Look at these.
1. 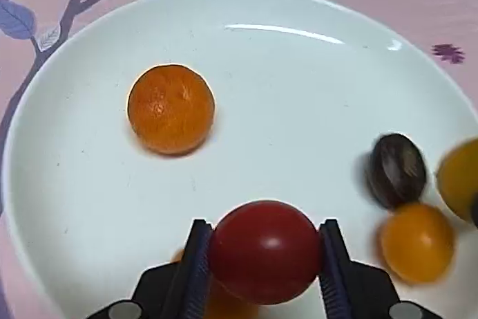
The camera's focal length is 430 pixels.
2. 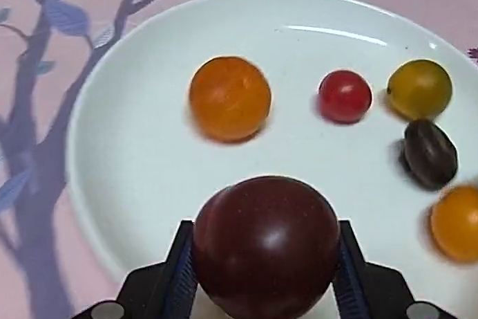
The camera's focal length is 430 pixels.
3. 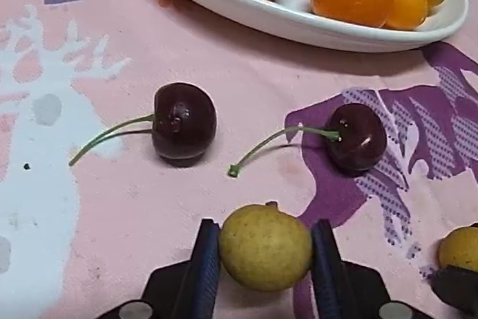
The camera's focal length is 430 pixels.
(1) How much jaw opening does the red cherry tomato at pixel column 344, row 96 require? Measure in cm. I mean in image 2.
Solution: 3.2 centimetres wide.
